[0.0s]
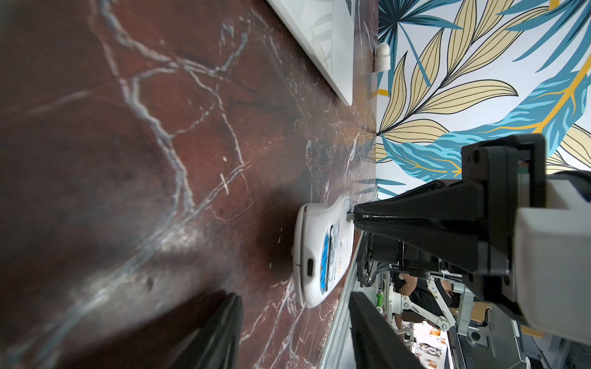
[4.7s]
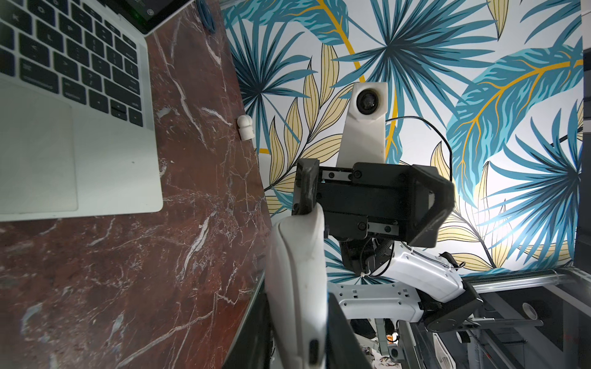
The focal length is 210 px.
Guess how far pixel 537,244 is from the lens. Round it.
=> About 68 cm.
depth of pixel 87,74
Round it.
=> About 19 cm.
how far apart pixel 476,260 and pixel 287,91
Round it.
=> About 84 cm.
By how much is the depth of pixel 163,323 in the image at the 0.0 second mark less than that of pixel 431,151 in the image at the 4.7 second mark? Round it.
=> 59 cm.
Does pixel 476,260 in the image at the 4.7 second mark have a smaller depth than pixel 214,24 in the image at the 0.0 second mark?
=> Nope.
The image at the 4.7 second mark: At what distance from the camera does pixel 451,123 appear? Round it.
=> About 63 cm.
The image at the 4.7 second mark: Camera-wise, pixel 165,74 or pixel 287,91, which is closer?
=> Pixel 165,74.
